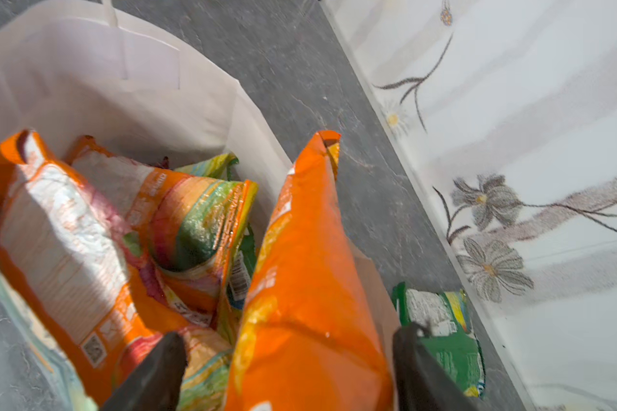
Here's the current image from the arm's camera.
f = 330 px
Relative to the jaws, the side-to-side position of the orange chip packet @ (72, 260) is 87 mm to the left.
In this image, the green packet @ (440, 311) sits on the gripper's right.
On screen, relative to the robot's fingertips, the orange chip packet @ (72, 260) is higher.
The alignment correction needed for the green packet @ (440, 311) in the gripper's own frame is 212 mm to the right and 281 mm down.
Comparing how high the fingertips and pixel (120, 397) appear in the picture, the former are higher.
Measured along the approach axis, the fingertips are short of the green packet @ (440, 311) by 250 mm.
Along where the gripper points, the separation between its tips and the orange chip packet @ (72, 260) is 44 mm.
